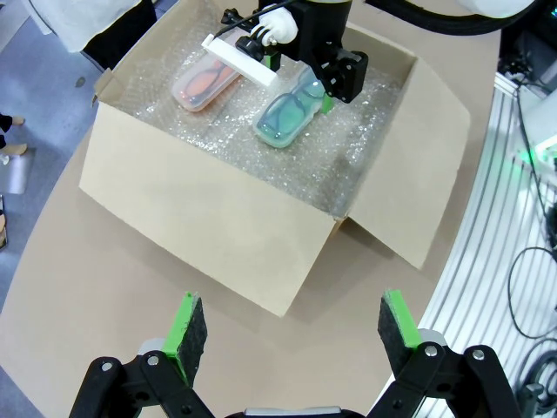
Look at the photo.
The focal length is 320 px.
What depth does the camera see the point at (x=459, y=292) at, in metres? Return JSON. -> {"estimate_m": 0.505}
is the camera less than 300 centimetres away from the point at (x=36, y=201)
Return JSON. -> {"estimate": true}
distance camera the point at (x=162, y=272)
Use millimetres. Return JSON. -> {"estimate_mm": 406}
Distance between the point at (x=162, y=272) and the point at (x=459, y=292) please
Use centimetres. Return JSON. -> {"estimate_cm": 50.5}
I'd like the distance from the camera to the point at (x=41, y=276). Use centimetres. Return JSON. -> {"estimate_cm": 41.1}
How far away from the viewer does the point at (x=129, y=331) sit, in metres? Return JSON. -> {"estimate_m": 0.388}
